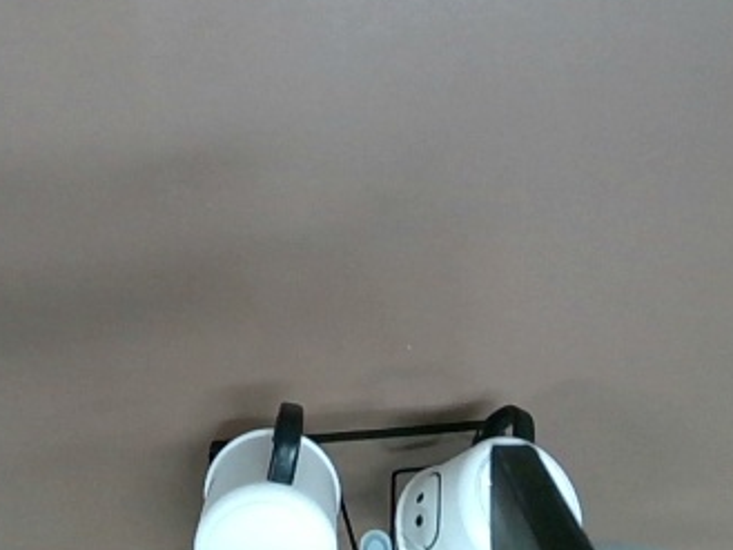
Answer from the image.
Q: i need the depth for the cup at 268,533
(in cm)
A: 51.1 cm
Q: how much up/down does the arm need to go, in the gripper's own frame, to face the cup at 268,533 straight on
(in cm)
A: 20.9 cm down
